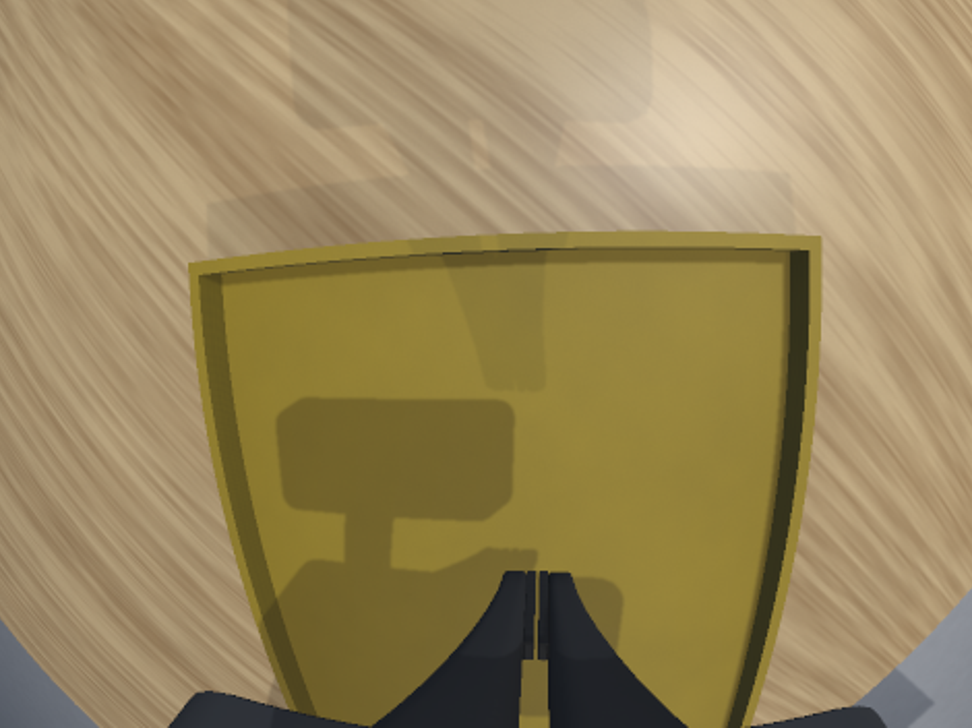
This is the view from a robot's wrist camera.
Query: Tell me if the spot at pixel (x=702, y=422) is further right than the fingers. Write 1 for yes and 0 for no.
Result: 1
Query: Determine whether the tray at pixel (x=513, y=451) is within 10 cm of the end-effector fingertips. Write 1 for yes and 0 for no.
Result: 1
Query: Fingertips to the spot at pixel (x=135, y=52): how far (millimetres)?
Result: 250 mm.
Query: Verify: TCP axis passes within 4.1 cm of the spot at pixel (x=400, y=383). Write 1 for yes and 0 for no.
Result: 0
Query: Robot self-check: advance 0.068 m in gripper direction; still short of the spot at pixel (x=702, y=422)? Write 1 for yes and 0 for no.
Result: 0
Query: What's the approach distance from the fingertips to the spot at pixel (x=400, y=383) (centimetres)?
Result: 3.6 cm.
